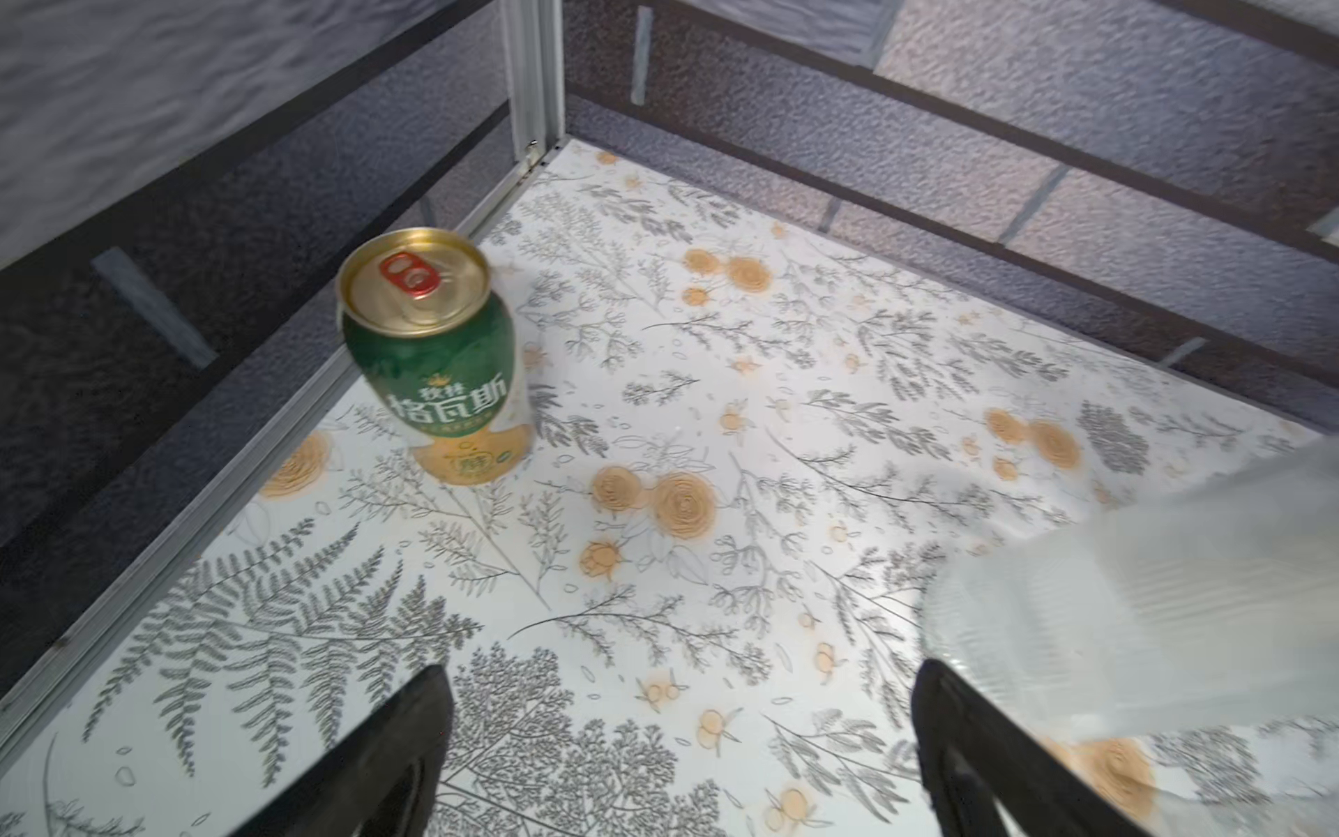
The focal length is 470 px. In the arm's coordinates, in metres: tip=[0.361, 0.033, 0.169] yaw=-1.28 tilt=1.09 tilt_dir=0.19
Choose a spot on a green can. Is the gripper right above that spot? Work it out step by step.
Green can: pixel (425, 321)
Spot straight below the gripper: (616, 729)
Error right in the image ≈ -0.086 m
Error up in the image ≈ 0.112 m
Image right, in the arm's axes = (cos(yaw), sin(yaw)) = (cos(-1.28), sin(-1.28)) = (0.287, -0.958)
Image up, in the arm's axes = (-sin(yaw), cos(yaw)) = (0.958, 0.287)
Move = error right · image right + error up · image up = -0.086 · (0.287, -0.958) + 0.112 · (0.958, 0.287) = (0.083, 0.115) m
Target = tip + move = (0.361, 0.033) + (0.083, 0.115) = (0.444, 0.148) m
Length of the move = √(0.083² + 0.115²) = 0.142 m
Lined up (within 0.02 m)? 0.142 ≥ 0.02, so no
